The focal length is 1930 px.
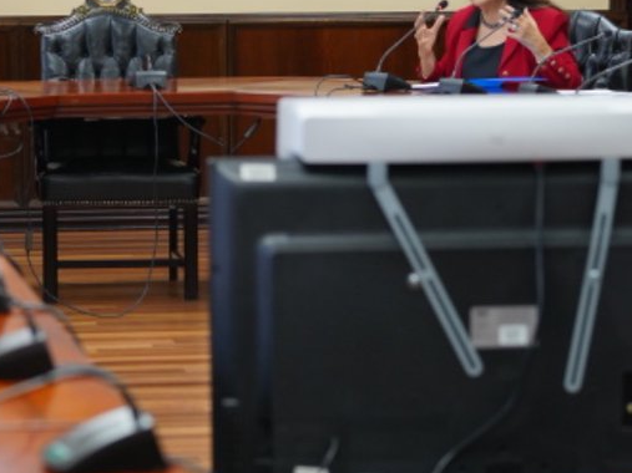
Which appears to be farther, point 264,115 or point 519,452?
point 264,115

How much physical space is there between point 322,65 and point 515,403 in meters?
5.92

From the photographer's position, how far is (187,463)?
1816mm

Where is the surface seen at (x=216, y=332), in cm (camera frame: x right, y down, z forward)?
(-11, 10, 208)

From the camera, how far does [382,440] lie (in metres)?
2.05

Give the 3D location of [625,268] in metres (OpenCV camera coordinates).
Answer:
(0.33, 0.03, 2.08)

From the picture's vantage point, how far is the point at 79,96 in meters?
6.03

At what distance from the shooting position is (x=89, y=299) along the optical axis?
20.6ft

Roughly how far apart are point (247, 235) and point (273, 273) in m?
0.05

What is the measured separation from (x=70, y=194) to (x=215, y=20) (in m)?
2.07

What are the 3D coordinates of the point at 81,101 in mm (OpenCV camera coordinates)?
(-735, -425, 6034)

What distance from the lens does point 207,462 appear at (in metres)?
4.06

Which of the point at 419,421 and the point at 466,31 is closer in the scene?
the point at 419,421

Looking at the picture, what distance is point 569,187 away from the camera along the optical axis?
2058mm

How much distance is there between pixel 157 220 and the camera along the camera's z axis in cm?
742

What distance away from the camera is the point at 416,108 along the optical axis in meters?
2.01

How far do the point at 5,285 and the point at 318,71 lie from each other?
17.4ft

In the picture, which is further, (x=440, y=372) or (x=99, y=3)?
(x=99, y=3)

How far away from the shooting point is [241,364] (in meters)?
2.02

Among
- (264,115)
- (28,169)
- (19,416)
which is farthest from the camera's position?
(28,169)

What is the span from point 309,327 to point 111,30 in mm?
4912

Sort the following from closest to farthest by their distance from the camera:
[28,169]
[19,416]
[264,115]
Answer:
[19,416]
[264,115]
[28,169]

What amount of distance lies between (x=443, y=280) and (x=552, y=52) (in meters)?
3.94
